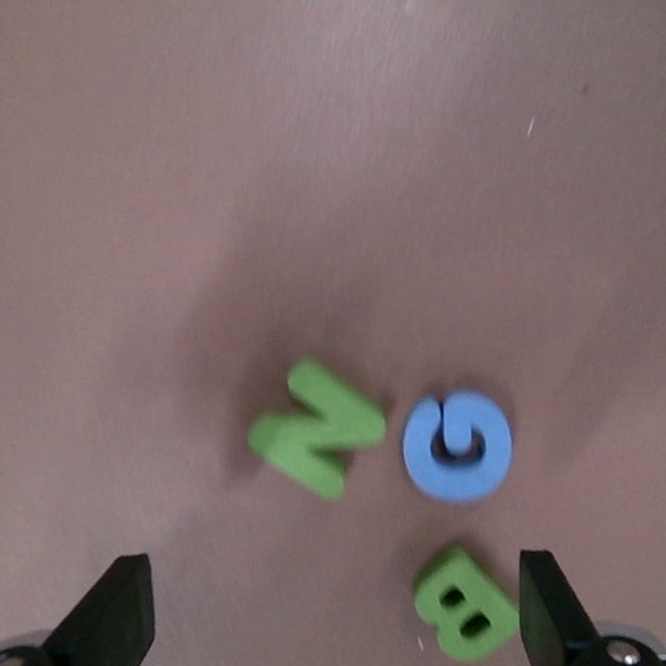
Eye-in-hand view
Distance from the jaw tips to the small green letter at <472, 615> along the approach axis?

The gripper's remaining advance to be level with the small green letter at <472, 615> is 2.6cm.

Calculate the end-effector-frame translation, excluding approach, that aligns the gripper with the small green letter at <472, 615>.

The lateral and vertical move bringing the gripper in line with the small green letter at <472, 615> is 4.1cm right and 3.0cm down.

